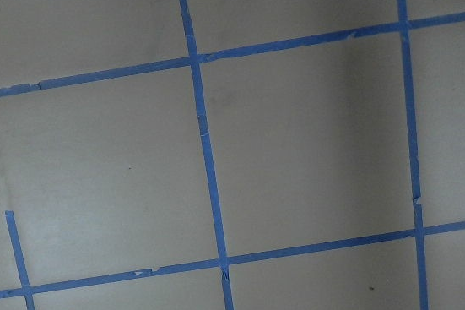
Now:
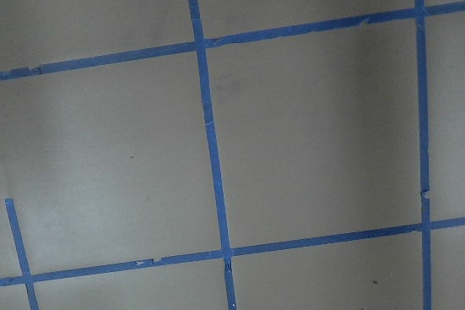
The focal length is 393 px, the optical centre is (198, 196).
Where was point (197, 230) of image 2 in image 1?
[195, 239]
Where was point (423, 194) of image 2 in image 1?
[415, 200]
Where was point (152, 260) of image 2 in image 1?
[150, 270]
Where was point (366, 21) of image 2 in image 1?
[353, 35]
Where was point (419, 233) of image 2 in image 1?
[413, 239]
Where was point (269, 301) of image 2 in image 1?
out of view
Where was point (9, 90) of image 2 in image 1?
[10, 106]
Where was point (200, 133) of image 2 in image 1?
[196, 144]
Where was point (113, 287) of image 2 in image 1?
[112, 298]
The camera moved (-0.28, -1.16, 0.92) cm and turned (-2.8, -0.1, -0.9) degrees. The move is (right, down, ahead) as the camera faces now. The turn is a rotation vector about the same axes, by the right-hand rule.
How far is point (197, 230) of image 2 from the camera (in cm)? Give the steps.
Match in image 1: (195, 239)
Lens distortion: small
With the camera's turn undone = (195, 239) rotated by (2.8, 0.1, 0.9) degrees = (195, 220)
Disparity in y = 220 - 230 = -10 px
Pixels from centre = 220 - 196 = 24 px
Depth = (focal length * move down - pixels from centre * move ahead) / disparity = (393 * (-1.16) - 24 * 0.92) / (-10) = (-455.88 - 22.08) / (-10) = -477.96 / (-10) = 47.8 cm
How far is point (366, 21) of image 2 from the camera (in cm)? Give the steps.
Match in image 1: (353, 35)
Lens distortion: small
With the camera's turn undone = (353, 35) rotated by (2.8, 0.1, 0.9) degrees = (360, 15)
Disparity in x = 360 - 366 = -6 px, too small to triangulate
Depth: about 42.0 cm
